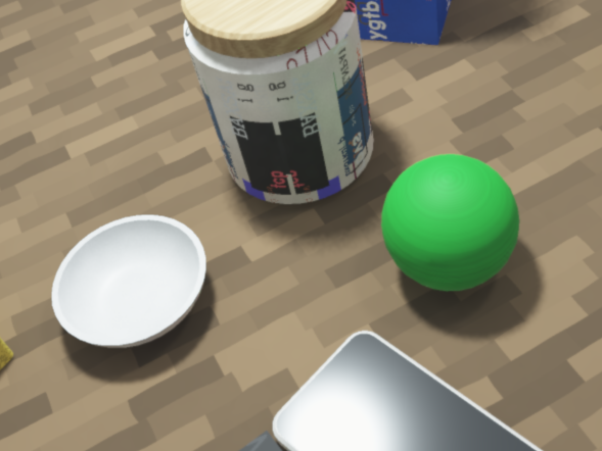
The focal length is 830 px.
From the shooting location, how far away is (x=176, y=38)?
0.583 metres

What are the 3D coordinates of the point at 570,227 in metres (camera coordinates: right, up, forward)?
(0.142, -0.001, 0.433)

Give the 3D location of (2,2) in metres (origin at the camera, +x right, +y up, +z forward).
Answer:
(-0.228, 0.171, 0.642)

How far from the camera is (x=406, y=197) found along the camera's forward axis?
0.385 metres

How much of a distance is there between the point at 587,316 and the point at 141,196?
258mm

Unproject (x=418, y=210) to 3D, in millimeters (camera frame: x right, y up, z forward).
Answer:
(54, 7, 379)

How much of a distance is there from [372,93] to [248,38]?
15.6 cm

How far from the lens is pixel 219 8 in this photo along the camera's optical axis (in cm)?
39.3

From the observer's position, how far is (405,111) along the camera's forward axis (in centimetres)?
50.4

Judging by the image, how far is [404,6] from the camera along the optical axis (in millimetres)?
518

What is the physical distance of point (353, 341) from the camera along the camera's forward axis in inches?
15.85

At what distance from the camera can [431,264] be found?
0.382 meters

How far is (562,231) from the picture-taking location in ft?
1.417

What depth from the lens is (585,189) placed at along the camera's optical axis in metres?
0.446
